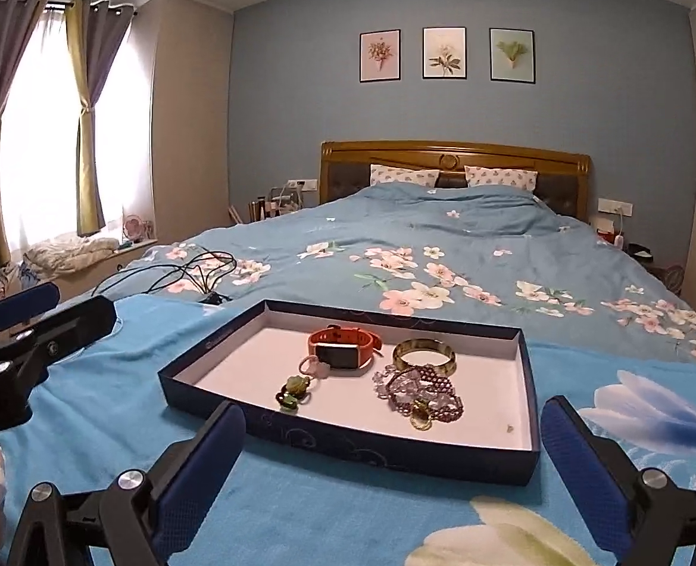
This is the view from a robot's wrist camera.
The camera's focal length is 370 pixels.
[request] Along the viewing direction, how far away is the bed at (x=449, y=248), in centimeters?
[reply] 106.4 cm.
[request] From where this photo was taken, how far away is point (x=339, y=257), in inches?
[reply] Estimated at 33.4 in.
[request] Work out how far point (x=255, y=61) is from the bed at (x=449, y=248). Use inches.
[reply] Roughly 100.1 in.
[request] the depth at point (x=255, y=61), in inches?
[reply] It's about 101.1 in away.
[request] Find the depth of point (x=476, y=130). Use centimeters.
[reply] That's 211.3 cm.
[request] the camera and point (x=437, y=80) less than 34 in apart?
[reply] no
